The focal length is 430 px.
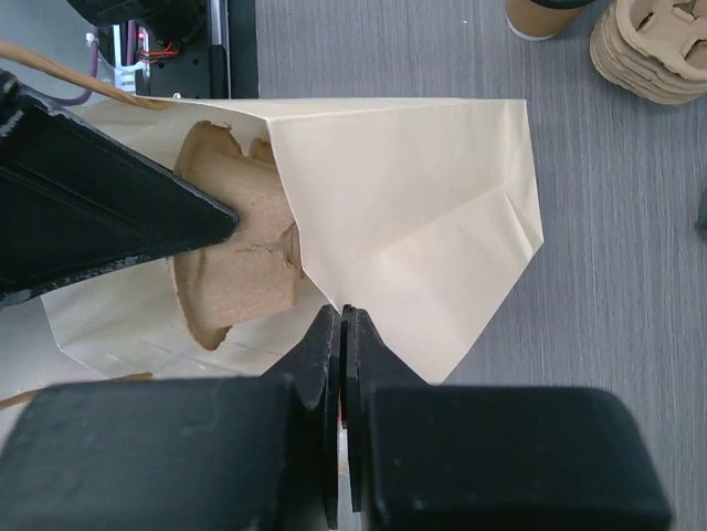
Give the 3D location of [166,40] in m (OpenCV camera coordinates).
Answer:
(-0.200, -0.238, 0.453)

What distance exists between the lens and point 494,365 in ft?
1.438

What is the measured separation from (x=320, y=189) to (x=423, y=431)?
120mm

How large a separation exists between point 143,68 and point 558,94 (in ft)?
1.452

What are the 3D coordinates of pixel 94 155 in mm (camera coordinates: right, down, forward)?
(-83, -35, 137)

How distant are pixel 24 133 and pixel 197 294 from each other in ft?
0.297

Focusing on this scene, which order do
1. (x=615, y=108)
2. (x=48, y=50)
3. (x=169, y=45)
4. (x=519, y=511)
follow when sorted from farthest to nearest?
(x=48, y=50), (x=169, y=45), (x=615, y=108), (x=519, y=511)

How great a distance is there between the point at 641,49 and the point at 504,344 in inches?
10.85

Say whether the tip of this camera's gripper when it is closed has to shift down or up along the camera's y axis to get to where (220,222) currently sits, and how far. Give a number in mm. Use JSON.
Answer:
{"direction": "up", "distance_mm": 35}

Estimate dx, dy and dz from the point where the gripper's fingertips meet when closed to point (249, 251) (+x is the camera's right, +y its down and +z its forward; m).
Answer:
(-0.044, -0.024, 0.040)

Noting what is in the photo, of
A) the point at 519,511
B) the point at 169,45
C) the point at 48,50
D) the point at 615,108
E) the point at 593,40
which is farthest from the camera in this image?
the point at 48,50

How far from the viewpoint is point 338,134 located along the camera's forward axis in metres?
0.150

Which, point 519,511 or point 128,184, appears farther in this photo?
point 128,184

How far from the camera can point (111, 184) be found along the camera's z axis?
144 mm

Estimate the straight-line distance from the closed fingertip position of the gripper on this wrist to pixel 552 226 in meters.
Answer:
0.342

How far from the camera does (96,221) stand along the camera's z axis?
146 millimetres

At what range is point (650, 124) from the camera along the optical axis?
40.6 cm

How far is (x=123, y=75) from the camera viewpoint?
483 millimetres

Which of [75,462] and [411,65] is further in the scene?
[411,65]

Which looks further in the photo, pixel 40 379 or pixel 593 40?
pixel 40 379

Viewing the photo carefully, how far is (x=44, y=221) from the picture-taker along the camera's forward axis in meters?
0.136

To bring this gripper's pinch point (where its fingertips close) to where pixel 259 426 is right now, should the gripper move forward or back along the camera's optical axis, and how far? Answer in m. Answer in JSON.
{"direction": "back", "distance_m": 0.115}

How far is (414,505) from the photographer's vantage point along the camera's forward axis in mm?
30

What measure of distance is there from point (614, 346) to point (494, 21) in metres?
0.341

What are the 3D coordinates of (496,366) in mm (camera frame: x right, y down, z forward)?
(144, 103, 438)

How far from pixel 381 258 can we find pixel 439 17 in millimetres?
359

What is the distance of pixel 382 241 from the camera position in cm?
18.0
